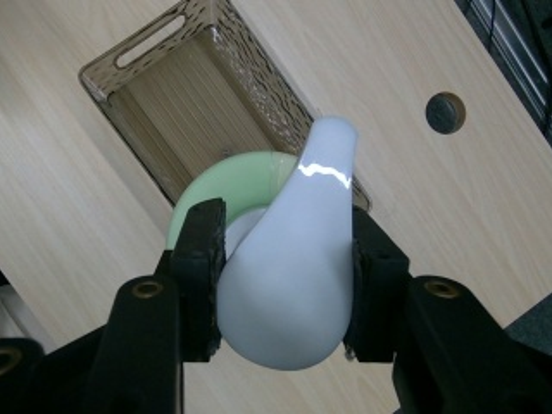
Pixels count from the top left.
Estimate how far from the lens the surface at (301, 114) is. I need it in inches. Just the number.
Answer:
14.4
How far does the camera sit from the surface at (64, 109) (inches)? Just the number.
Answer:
15.4
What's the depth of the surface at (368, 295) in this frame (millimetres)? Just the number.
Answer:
81
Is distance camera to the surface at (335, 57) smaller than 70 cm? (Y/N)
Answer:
Y
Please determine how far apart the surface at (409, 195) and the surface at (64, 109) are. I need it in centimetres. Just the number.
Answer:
40.1
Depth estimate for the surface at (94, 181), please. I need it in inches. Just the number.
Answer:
15.5
